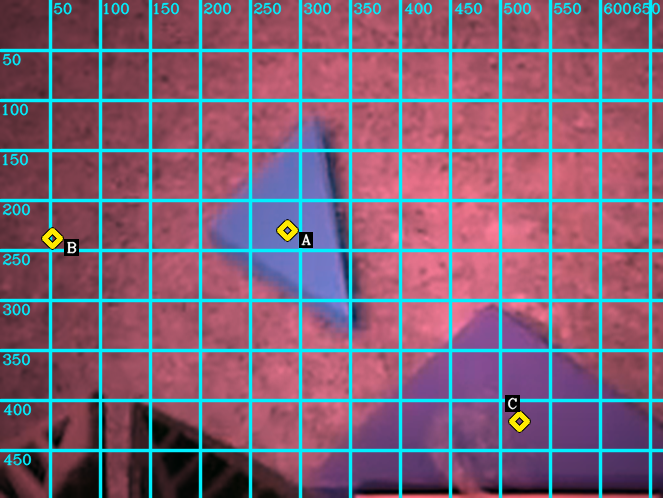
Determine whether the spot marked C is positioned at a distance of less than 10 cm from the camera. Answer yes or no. No
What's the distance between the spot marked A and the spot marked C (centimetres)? 5.6 cm
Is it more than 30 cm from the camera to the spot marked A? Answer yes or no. No
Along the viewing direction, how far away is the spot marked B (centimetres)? 22.3 cm
